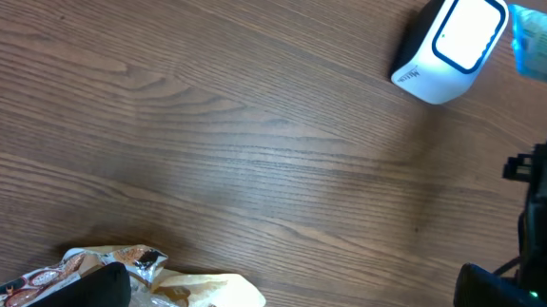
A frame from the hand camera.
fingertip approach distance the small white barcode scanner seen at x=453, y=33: 32.9 cm
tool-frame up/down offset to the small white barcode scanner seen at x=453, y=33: Up 6.0 cm
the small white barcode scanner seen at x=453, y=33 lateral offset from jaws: Right 19.5 cm
